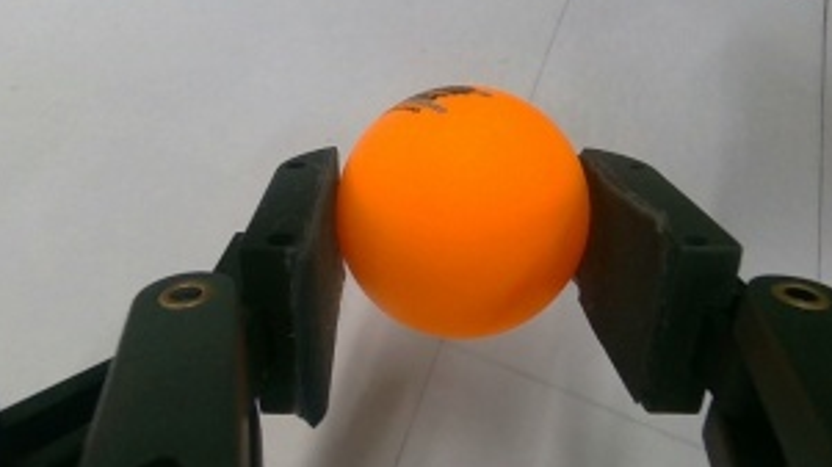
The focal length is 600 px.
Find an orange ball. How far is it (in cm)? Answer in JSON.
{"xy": [462, 186], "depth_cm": 7.5}
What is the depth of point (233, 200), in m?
0.155
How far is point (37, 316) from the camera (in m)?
0.133
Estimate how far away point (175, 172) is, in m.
0.156
